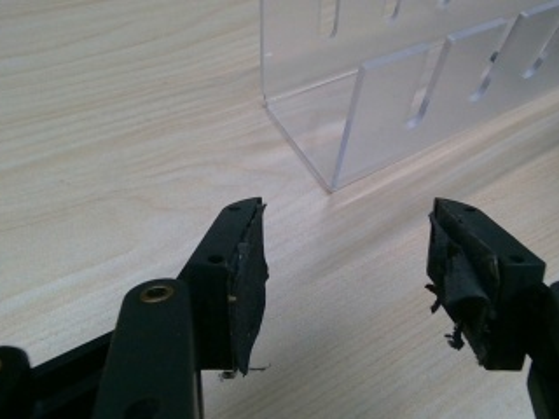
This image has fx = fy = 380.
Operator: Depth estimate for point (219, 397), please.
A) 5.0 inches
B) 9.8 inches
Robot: A
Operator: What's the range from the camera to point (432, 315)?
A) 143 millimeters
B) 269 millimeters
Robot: A
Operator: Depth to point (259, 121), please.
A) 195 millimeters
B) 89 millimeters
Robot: A
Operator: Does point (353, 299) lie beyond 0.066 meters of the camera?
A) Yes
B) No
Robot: A
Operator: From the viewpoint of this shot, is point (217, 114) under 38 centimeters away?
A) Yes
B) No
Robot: A
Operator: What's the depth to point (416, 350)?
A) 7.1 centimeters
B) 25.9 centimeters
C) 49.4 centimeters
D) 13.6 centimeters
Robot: D
